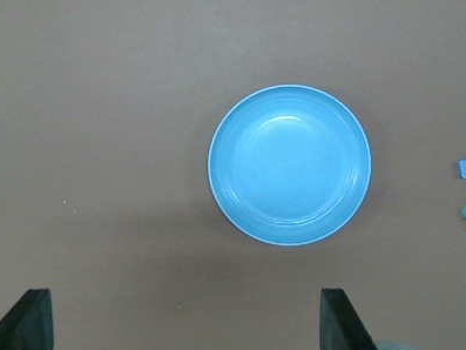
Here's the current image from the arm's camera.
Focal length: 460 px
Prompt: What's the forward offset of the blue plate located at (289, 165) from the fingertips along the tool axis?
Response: Around 0.406 meters forward.

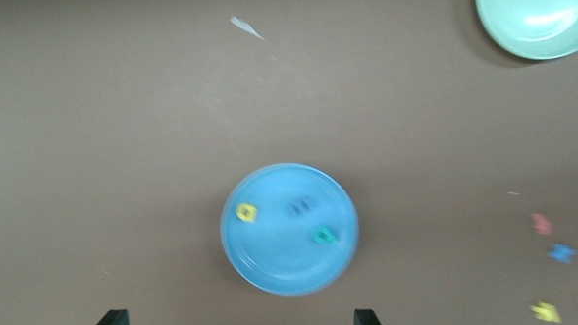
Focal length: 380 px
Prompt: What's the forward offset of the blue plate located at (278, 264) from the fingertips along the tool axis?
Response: Around 0.410 meters forward.

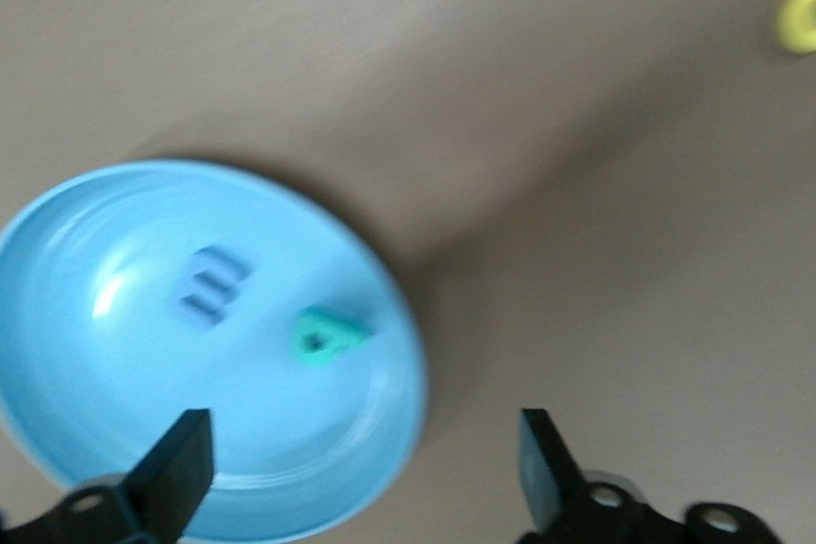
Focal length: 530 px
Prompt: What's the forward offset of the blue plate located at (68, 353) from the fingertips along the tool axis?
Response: Around 0.087 meters forward.

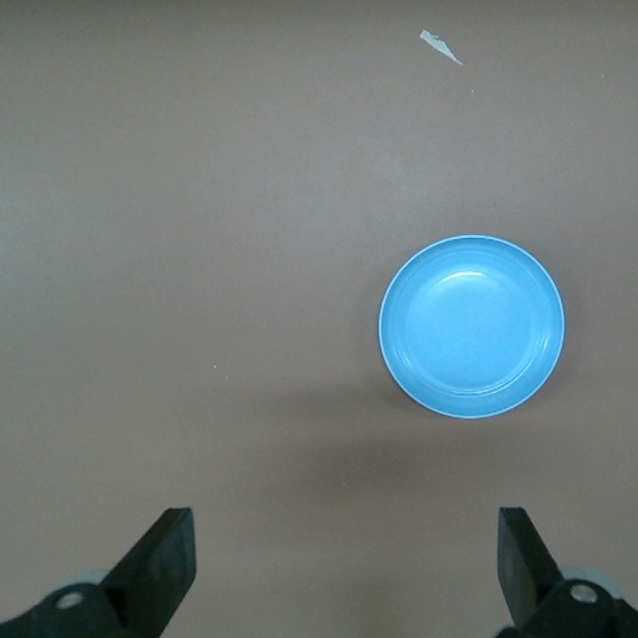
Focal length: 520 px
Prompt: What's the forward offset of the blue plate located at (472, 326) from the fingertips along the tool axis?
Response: Around 0.407 meters forward.

